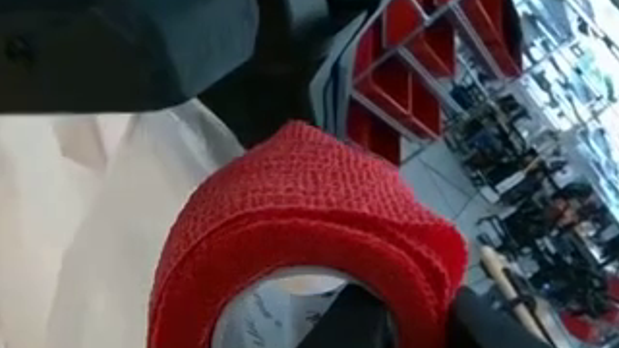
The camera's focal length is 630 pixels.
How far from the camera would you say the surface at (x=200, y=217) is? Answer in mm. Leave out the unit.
101
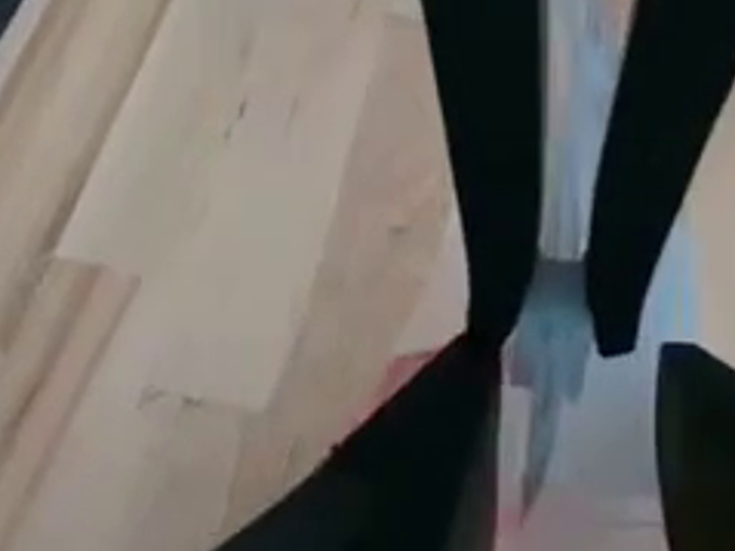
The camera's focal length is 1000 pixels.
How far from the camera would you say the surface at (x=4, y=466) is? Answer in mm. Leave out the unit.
319
